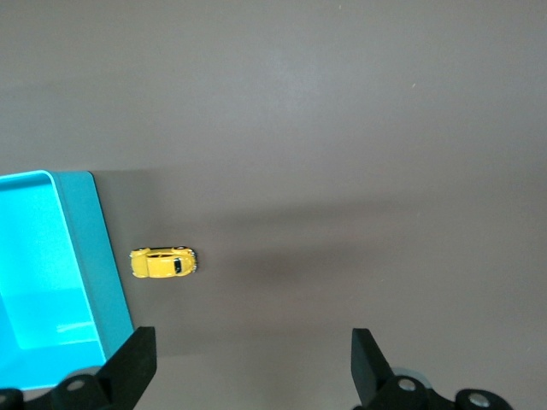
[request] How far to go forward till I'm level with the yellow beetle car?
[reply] Roughly 14.1 inches.
